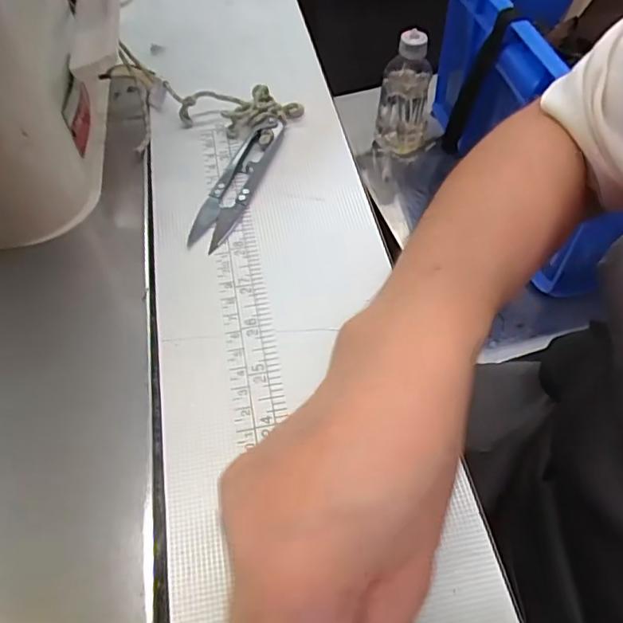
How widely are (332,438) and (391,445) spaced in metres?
0.017

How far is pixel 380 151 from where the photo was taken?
0.729 m

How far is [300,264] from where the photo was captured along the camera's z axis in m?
0.291

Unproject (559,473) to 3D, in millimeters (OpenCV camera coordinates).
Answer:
(140, 91, 316)

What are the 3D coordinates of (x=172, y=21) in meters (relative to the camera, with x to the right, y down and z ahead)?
(-0.107, -0.224, 0.433)

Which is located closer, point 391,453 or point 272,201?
point 391,453

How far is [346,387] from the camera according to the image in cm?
17.6

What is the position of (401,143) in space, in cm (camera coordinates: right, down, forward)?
(11.7, -21.7, 72.4)

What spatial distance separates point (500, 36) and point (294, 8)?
236 mm

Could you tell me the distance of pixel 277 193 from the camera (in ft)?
1.036

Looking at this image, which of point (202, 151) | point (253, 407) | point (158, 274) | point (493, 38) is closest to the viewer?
point (253, 407)

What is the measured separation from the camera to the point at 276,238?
0.300 meters

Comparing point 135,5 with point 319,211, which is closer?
point 319,211

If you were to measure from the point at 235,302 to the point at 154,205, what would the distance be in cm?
8.5

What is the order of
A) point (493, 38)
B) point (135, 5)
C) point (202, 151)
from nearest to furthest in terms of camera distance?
point (202, 151)
point (135, 5)
point (493, 38)

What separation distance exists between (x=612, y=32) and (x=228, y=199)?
0.672ft

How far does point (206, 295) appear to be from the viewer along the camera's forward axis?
0.278m

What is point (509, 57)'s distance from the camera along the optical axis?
1.789 feet

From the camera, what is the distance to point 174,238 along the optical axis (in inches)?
11.87

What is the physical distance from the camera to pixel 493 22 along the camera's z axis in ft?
1.826

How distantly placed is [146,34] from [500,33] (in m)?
0.346

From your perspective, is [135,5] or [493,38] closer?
[135,5]

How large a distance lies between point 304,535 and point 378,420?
0.128 ft
